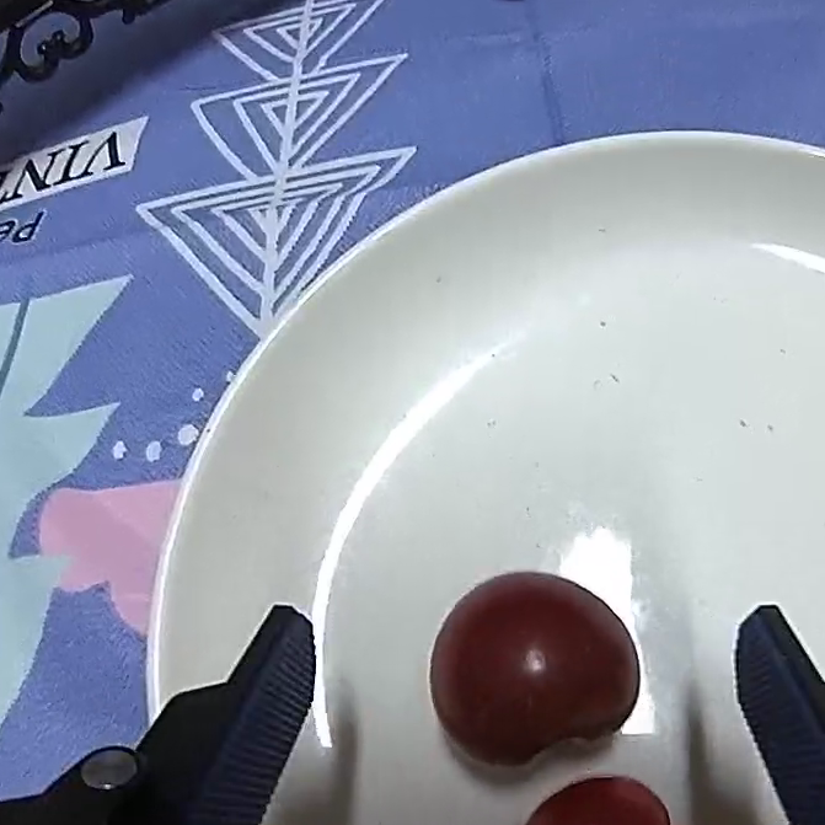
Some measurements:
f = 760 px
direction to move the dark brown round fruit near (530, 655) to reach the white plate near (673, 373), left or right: right
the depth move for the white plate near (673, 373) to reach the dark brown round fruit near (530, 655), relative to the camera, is closer
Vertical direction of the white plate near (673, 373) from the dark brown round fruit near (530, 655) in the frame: up
